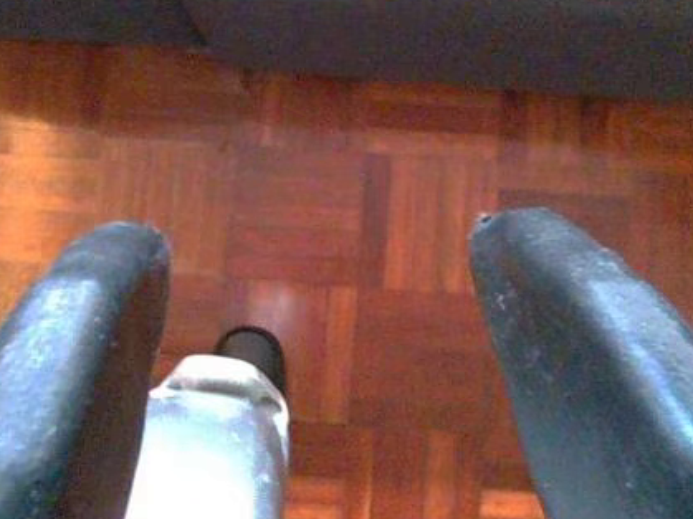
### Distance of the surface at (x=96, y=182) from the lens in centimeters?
64.8 cm

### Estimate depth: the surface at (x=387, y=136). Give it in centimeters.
66.9 cm

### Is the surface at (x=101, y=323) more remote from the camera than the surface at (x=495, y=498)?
No

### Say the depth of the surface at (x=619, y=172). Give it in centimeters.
68.7 cm

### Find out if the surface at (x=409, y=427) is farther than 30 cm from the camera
Yes

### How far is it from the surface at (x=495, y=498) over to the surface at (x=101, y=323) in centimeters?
67.9 cm

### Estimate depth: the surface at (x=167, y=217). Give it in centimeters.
65.5 cm

